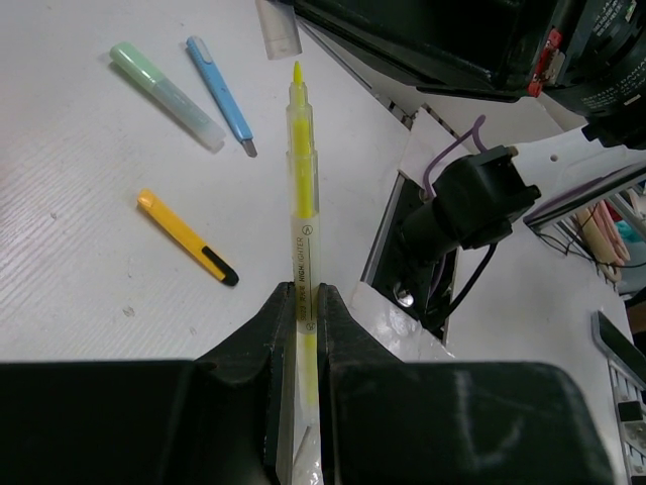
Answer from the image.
* **camera range to the yellow highlighter at (300, 182):** 0.13 m
* **the green marker at (167, 86) depth from viewpoint:** 0.36 m
* **far object the blue pen at (220, 96) vs the gold pen at (189, 238):** The blue pen
* **viewer distance to the spot at pixel (574, 272):** 0.76 m
